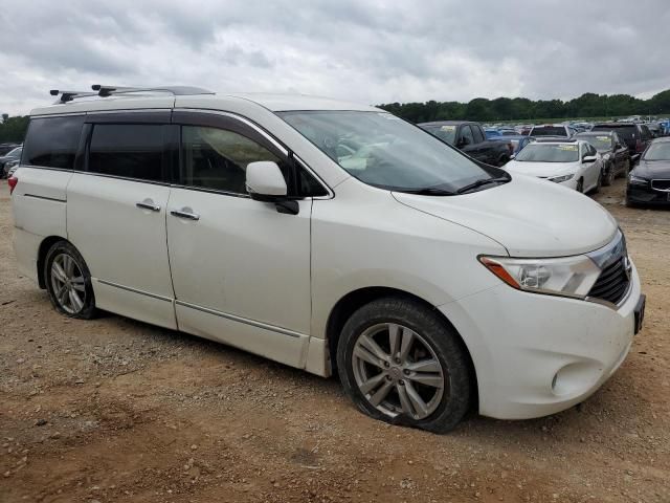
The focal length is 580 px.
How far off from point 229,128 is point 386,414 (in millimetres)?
1992

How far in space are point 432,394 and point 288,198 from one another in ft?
4.47

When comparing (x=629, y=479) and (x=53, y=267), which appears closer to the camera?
(x=629, y=479)

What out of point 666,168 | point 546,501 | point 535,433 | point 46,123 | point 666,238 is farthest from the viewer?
point 666,168

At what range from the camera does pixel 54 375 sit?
13.0 ft

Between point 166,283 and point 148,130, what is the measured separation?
111 centimetres

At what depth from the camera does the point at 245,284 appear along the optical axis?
3.57m

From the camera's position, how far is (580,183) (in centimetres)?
1239

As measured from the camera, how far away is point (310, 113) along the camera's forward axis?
378cm

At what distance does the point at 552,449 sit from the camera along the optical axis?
9.89 ft

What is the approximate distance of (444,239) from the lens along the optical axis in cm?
285

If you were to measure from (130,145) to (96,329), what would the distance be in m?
1.57

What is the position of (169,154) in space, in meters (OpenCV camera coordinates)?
(-1.15, -0.67, 4.02)

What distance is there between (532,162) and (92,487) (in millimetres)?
11640

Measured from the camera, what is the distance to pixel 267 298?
3.50 m

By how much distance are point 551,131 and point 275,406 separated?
24128mm

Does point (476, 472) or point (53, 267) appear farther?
point (53, 267)

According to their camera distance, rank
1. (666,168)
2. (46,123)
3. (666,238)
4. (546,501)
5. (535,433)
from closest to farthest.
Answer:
(546,501) < (535,433) < (46,123) < (666,238) < (666,168)

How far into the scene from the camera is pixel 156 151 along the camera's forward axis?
411 centimetres

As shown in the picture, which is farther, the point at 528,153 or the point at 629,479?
the point at 528,153

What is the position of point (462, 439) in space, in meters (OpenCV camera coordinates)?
(0.67, 1.00, 3.08)

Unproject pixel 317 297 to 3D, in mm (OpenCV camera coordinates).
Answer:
(-98, 257, 3281)

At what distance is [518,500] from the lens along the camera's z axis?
262cm
